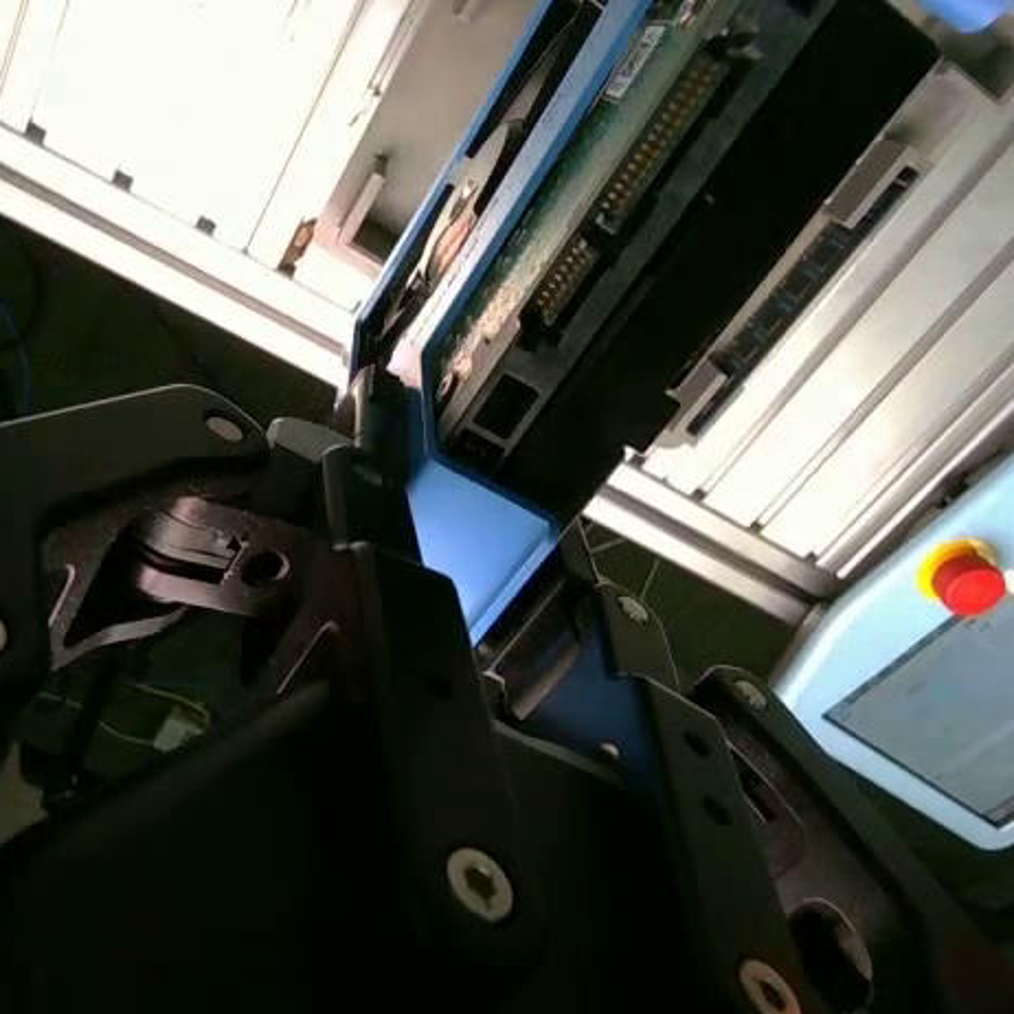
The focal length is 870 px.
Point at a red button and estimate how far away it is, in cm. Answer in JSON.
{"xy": [969, 587], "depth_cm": 41.1}
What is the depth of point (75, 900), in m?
0.058
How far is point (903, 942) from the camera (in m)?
0.090
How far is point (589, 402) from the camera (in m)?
0.123
